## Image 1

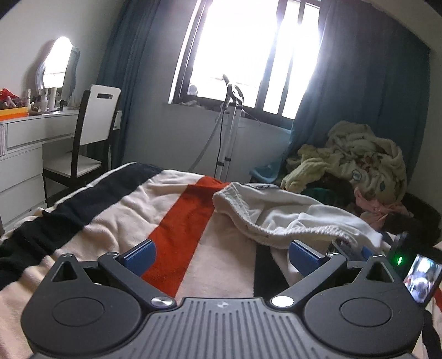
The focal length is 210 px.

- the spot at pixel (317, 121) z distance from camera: 4.8 feet.
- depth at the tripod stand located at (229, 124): 4.9 feet.
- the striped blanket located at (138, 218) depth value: 1.4 feet.
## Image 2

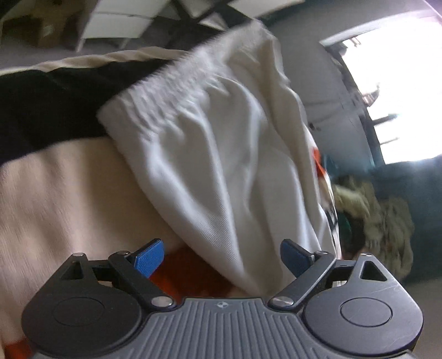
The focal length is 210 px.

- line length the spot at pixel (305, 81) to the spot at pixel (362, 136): 2.0 feet.
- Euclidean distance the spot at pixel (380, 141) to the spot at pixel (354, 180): 1.6 feet.
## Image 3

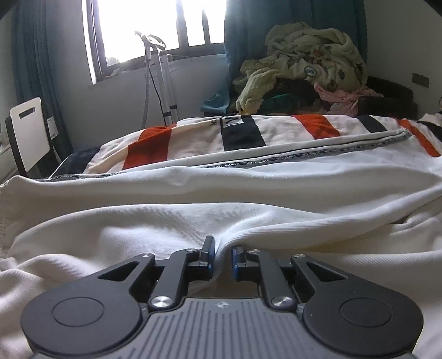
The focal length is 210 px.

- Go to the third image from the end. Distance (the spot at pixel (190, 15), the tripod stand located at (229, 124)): 3.6 feet.
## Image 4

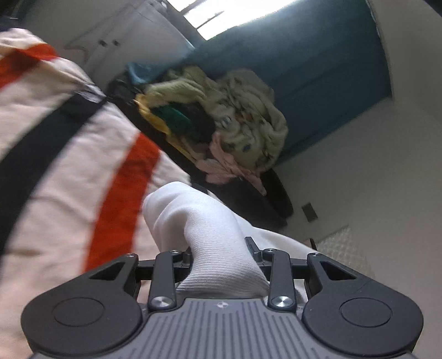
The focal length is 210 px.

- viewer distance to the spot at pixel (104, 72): 3.8 feet.
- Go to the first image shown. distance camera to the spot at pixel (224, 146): 5.1 feet.
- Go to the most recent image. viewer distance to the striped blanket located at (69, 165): 1.0 feet.
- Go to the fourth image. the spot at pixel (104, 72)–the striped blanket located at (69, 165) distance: 4.3 feet.
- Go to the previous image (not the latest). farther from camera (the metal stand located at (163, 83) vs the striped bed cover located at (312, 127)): The metal stand.
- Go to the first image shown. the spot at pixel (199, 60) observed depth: 5.1 feet.
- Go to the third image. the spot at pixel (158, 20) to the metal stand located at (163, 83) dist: 2.1 feet.
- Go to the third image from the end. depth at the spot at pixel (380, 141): 4.4 feet.
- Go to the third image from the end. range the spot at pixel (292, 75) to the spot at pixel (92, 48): 4.5 feet.
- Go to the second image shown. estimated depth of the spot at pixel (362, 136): 4.3 feet.
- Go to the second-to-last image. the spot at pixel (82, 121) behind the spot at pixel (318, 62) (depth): 0.7 feet.
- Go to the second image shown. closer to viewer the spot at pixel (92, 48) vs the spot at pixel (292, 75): The spot at pixel (92, 48).
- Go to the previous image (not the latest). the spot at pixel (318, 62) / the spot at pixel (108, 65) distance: 5.1 feet.
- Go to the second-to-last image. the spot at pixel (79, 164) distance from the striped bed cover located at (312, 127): 2.0 feet.
